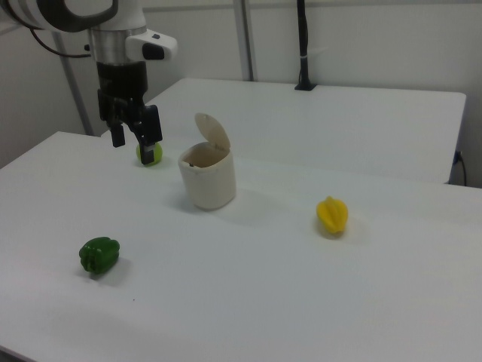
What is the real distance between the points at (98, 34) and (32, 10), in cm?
10.1
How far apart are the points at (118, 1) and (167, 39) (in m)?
0.091
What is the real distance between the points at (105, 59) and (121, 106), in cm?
9.1
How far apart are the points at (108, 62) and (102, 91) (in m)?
0.051
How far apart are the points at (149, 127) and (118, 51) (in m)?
0.121
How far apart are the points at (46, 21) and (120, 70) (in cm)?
13.3
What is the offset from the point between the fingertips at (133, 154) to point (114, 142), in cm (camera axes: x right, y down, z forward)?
-3.7, -2.1, 1.6
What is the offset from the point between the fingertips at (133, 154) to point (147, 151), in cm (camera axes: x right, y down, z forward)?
3.4, -0.1, -5.2
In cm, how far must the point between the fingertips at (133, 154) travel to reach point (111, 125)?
6.3
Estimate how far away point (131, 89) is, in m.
0.709
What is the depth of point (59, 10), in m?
0.568
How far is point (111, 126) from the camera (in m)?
0.798
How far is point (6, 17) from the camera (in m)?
0.634
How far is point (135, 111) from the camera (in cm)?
72.3
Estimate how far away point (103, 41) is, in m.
0.663
